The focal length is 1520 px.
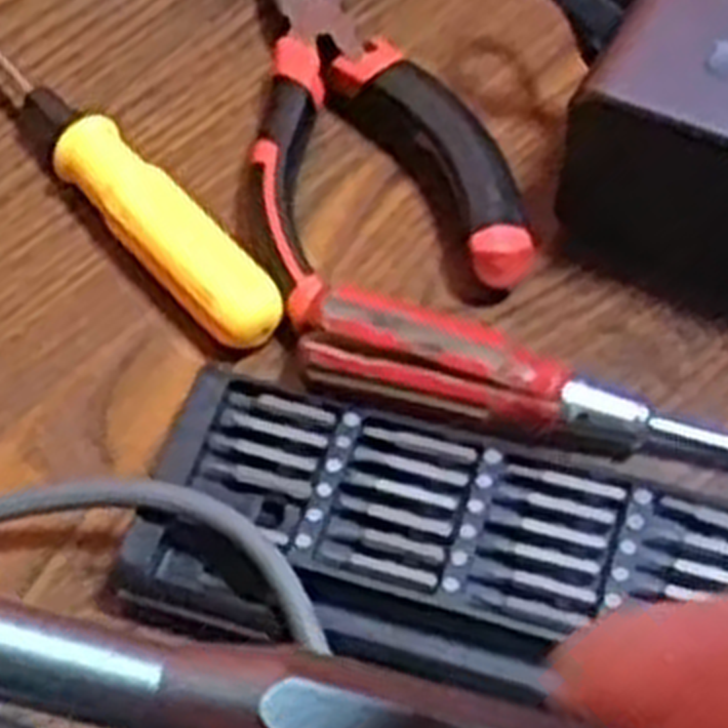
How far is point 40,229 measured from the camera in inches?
16.53

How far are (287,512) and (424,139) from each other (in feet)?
0.394

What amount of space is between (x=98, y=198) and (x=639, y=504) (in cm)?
16.4

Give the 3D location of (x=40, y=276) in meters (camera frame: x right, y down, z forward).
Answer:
(-0.088, -0.024, 0.411)

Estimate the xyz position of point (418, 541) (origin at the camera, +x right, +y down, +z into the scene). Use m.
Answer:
(0.013, 0.041, 0.352)

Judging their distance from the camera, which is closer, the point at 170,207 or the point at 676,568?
the point at 676,568

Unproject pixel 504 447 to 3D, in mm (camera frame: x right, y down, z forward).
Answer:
(33, 20, 367)

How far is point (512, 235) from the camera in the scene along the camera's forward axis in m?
0.396

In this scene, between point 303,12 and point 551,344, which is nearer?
point 551,344

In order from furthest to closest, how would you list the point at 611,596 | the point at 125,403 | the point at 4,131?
1. the point at 4,131
2. the point at 125,403
3. the point at 611,596

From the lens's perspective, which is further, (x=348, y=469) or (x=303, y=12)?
(x=303, y=12)

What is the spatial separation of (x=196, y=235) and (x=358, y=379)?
61 millimetres

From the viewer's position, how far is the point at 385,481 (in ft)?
1.184

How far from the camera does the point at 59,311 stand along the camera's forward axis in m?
0.403

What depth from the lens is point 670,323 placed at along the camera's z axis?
40.1 centimetres

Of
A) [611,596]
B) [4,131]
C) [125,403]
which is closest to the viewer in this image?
[611,596]

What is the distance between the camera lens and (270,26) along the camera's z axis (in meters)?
0.457

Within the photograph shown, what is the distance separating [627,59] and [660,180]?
0.123ft

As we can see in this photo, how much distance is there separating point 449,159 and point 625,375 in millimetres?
74

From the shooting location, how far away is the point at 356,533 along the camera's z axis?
1.159 ft

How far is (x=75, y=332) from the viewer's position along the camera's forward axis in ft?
1.313

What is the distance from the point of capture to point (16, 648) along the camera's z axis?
99mm

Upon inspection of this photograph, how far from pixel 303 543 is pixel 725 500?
0.102 m
